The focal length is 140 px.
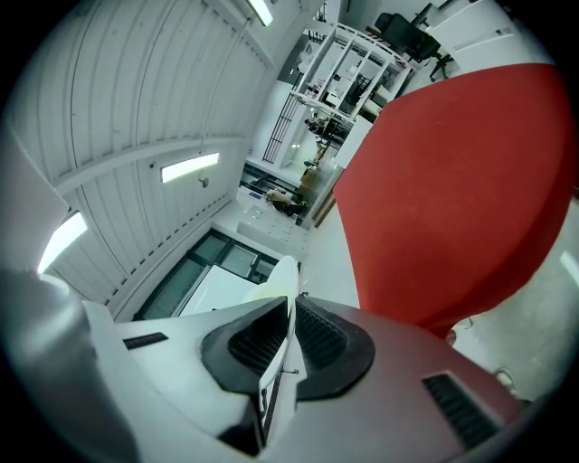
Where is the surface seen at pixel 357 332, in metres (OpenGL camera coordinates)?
(0.034, -0.052, -0.056)

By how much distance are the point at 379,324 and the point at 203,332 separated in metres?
0.094

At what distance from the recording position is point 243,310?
79 millimetres

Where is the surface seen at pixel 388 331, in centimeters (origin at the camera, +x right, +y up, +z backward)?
(5.1, -5.3, -5.2)

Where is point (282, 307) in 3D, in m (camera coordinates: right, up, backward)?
(-0.006, -0.059, -0.095)

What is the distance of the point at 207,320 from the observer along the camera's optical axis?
6.3 centimetres

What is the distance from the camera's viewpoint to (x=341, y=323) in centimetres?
6.4

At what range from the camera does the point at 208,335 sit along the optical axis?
51mm

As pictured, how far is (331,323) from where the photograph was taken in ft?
0.213

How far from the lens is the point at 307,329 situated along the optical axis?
85mm

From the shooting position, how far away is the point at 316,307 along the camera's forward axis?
8.3 centimetres

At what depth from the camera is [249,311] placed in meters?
0.077

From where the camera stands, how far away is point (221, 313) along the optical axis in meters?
0.073
